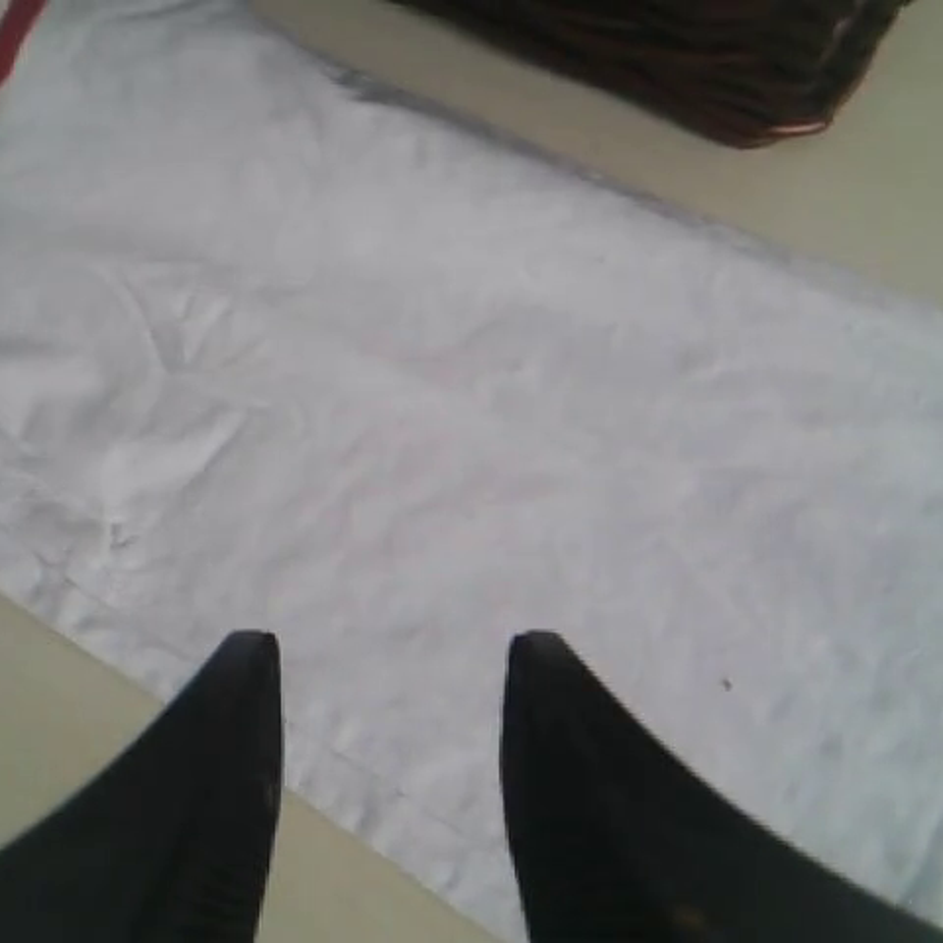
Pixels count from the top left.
Determine the lateral and vertical displacement of the end effector required to align it with the wicker basket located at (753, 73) in the end effector's frame. Give it in centimetres. Round it. Number only. Positive means right and down. -> (+12, -7)
Along the tool's pointing axis, how far past the tip is the wicker basket (centimetres)? Round it. Number only. -> 23
